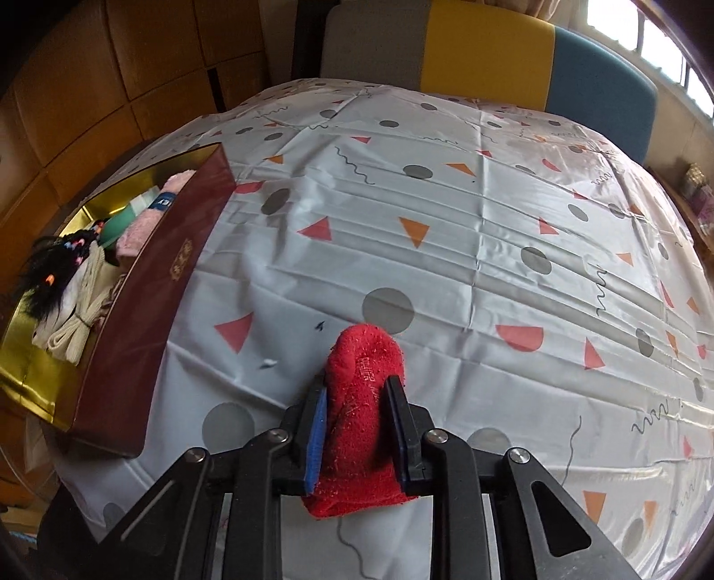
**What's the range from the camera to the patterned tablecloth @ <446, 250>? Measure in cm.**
~19.0 cm

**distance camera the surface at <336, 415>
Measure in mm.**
~102 mm

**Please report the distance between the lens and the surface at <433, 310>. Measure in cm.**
~16.3 cm

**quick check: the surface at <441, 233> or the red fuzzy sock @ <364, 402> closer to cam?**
the red fuzzy sock @ <364, 402>

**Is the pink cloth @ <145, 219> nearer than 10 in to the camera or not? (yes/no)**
yes

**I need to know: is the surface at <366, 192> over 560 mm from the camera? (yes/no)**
no

